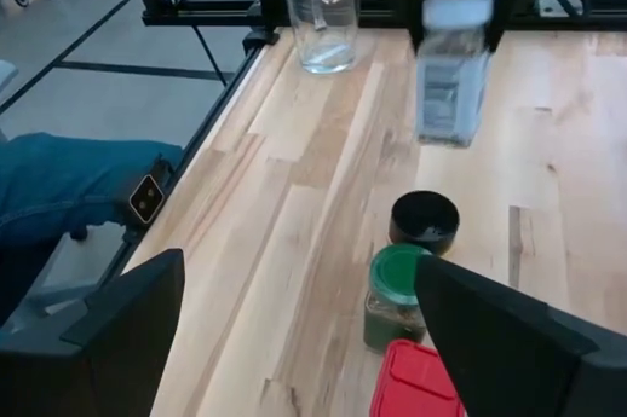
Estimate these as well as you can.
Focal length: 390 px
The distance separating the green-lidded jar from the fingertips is 7 in.
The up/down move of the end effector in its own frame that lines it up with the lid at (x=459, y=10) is 3 in up.
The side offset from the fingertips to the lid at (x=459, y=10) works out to 4 in to the right.
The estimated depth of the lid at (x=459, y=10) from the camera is 10 in.
